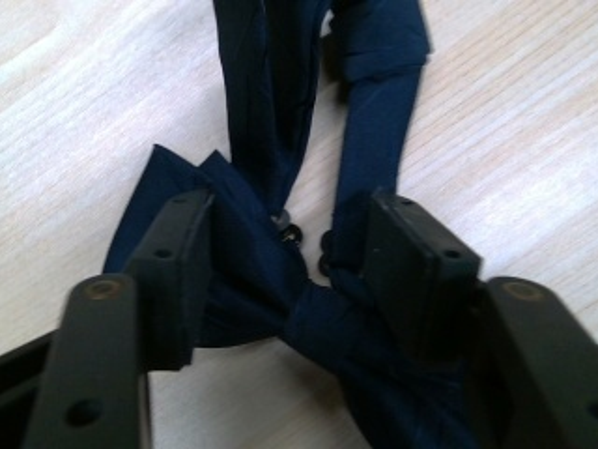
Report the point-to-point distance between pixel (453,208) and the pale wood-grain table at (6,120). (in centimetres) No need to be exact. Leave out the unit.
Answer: 13
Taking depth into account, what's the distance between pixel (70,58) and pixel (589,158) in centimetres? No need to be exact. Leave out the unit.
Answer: 15
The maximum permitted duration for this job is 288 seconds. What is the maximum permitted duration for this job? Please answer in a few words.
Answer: 288 seconds.
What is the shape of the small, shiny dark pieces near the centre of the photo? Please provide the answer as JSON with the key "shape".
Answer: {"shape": "round"}
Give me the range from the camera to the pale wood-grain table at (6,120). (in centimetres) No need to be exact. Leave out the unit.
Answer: 10
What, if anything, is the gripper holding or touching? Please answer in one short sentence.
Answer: The gripper's jaws are spread around a dark blue piece of fabric, although it is unclear whether they are touching it.
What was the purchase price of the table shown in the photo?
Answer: Cannot be determined from the photo.
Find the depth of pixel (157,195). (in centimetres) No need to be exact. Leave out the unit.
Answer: 10
